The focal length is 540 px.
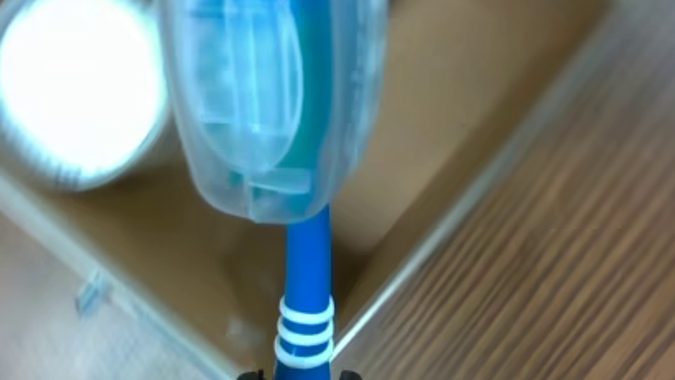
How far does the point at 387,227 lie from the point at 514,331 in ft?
0.278

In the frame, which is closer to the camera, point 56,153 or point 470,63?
point 56,153

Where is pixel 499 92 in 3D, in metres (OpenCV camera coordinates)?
(0.080, -0.048, 0.271)

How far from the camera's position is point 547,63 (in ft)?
0.880

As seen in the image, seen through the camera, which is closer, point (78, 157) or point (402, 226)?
point (78, 157)

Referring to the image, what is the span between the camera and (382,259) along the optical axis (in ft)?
0.924

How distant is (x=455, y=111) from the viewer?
273 millimetres

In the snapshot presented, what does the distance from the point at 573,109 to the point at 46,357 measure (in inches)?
12.67

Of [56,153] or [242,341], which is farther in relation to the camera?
[242,341]

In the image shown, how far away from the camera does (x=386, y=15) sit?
27.4cm

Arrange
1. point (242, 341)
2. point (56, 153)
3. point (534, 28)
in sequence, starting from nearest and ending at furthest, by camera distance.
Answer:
point (56, 153) → point (534, 28) → point (242, 341)

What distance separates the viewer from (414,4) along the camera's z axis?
271 mm

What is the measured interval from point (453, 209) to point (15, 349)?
26.8 centimetres

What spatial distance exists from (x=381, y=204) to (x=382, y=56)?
0.075 metres

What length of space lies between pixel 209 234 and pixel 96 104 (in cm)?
10.4

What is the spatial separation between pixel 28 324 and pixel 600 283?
0.319 metres

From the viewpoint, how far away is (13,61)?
0.205 meters

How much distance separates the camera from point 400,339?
0.285m

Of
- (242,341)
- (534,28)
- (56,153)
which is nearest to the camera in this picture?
(56,153)

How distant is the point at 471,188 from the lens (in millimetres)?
275

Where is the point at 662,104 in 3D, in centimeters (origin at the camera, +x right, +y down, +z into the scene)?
(15.6, -4.1, 26.6)

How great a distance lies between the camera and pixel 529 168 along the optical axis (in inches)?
10.73

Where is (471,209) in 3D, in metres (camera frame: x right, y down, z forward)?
(0.068, 0.010, 0.276)
